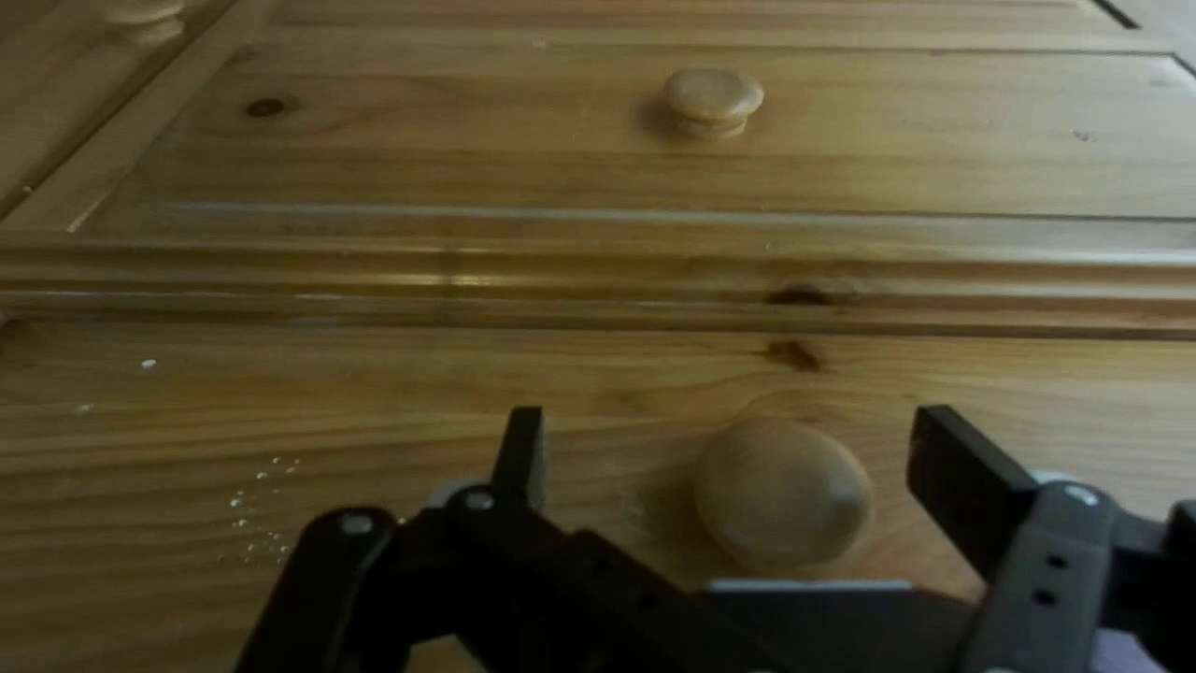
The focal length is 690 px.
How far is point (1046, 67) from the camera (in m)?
0.370
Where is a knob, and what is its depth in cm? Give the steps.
Location: (783, 493)
Opposite edges: (710, 439), (847, 549)
Apparent span = sqrt((847 - 710)^2 + (549 - 439)^2) = 176 px
Real span: about 4.6 cm
Distance = focal length * real span / apparent span = 690 * 4.6 / 176 = 18.0 cm
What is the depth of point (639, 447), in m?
0.208
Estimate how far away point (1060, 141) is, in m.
0.317
